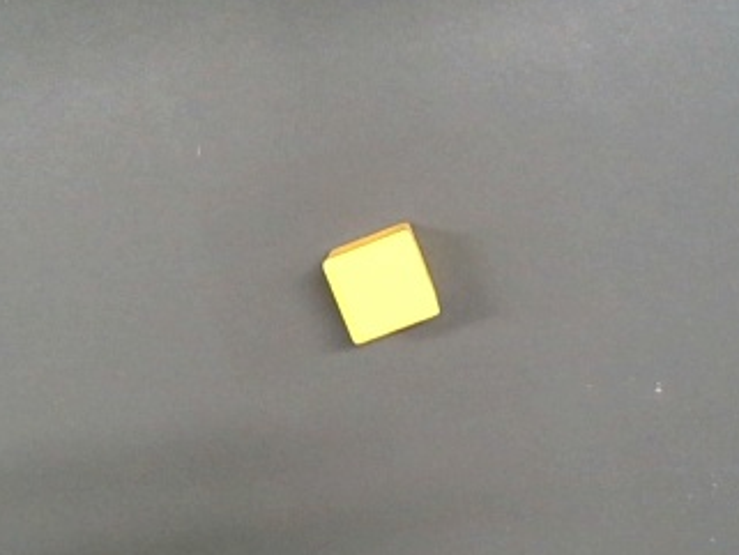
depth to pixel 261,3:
52 cm
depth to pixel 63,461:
56 cm
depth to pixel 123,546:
57 cm
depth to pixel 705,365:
54 cm
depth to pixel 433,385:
55 cm
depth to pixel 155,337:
55 cm
